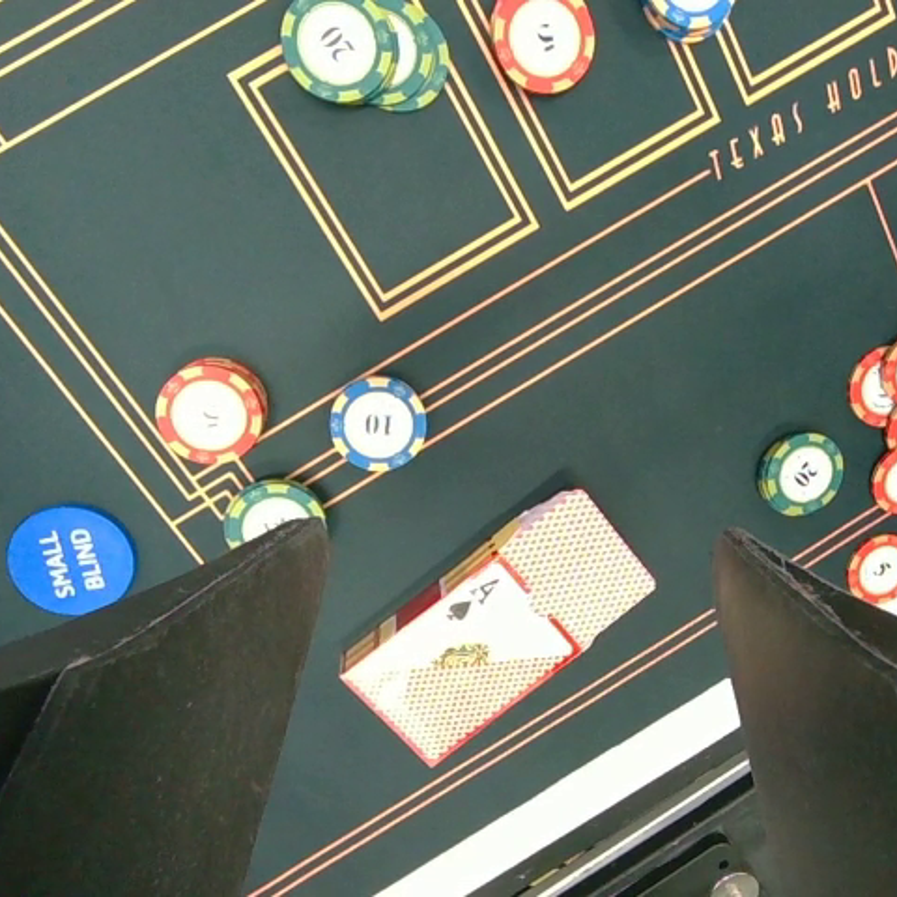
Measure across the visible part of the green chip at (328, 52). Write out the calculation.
Actual span ≈ 4.1 cm
Opposite edges: (283, 52), (397, 52)
Span in pixels = 397 - 283 = 114 px
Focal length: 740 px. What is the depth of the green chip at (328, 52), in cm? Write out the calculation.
Depth = focal length · actual span / span in pixels = 740 · 4.1 / 114 = 26.6 cm
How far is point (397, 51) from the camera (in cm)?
27.7
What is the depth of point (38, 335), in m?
0.286
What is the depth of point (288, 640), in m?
0.132
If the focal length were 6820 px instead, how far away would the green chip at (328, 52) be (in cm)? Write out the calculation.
Depth = focal length · actual span / span in pixels = 6820 · 4.1 / 114 = 245.3 cm
